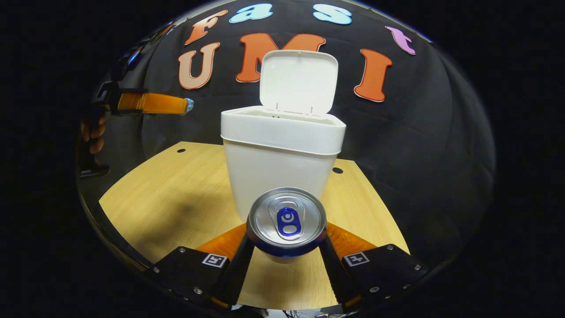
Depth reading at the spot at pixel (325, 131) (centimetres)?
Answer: roughly 16.7 centimetres
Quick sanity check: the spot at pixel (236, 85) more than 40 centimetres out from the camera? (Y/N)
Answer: Y
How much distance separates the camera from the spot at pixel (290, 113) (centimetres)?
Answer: roughly 34.5 centimetres
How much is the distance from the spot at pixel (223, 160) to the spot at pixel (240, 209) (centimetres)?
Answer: roughly 36.0 centimetres
